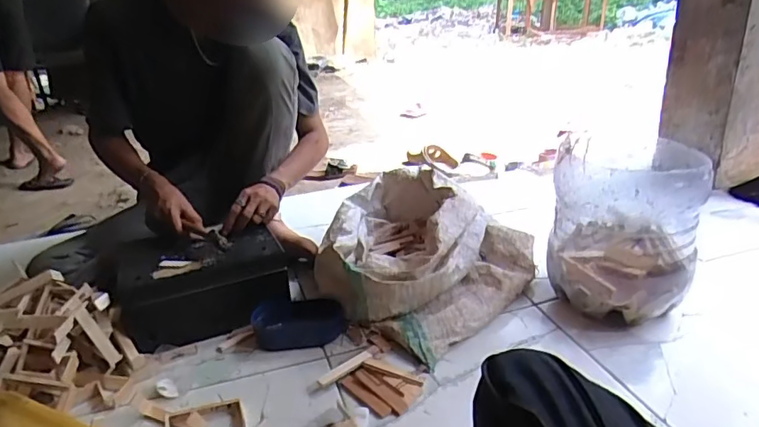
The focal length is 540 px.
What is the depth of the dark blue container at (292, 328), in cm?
94.4
